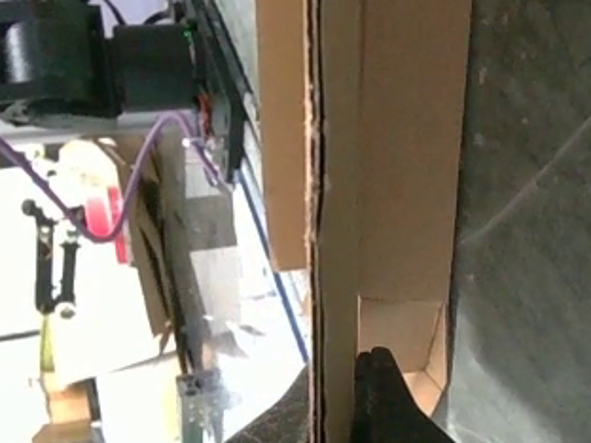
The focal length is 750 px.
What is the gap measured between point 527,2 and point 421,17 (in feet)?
0.096

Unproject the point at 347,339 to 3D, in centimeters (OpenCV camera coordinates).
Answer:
(0.7, 1.5, 9.6)

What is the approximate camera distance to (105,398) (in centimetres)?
317.2

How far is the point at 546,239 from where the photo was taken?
18.6cm

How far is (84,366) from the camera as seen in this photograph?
10.239ft

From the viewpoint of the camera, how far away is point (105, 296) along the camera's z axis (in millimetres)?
1727

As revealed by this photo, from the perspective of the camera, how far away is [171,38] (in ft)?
1.800

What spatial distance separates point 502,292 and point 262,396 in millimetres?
390

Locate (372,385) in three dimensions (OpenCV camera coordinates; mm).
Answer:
(12, 26, 115)

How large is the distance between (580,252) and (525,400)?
53 millimetres

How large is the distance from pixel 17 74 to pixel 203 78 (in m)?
0.120

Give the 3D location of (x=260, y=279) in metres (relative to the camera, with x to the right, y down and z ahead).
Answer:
(-0.023, 0.040, 0.514)

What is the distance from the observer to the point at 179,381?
3.034 ft

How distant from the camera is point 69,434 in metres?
3.063

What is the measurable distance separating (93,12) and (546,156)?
430mm

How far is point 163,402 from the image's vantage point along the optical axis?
1.081 metres

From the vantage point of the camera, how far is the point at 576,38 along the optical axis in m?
0.167

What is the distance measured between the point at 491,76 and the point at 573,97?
0.036 meters
